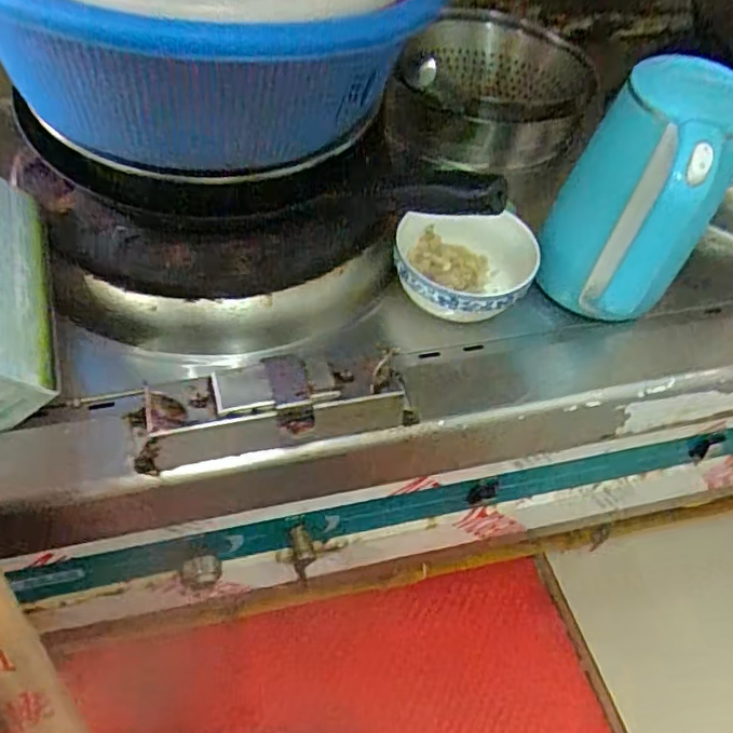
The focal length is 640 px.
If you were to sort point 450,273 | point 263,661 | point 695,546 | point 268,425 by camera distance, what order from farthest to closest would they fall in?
point 695,546
point 263,661
point 450,273
point 268,425

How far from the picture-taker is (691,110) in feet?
1.81

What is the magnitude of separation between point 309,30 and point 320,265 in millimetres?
267

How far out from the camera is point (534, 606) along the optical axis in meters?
1.30

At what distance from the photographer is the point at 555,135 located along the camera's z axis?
34.95 inches

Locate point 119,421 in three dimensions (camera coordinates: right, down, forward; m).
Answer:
(-0.212, 0.047, 0.530)

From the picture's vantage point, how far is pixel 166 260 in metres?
0.61

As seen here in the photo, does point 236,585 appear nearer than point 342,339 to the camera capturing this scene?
No

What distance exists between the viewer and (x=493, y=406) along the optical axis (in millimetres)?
597

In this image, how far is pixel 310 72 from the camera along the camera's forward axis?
463 mm

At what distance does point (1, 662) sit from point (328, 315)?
0.46 metres

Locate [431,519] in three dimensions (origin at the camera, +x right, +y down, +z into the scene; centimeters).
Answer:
(8.0, 19.3, 80.1)

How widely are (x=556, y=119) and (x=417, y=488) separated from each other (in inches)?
20.35

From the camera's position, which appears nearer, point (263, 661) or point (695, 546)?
point (263, 661)

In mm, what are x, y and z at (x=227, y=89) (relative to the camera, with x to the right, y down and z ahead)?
(-100, -197, 455)

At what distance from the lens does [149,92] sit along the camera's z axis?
443 mm

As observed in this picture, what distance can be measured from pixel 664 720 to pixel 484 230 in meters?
1.25

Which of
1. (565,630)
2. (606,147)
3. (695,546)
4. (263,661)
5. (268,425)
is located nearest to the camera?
(268,425)

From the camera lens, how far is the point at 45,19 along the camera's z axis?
1.248 feet

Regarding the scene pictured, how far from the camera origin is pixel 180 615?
1.09 m

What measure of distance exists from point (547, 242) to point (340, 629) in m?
0.84

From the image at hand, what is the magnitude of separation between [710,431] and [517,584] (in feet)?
2.09
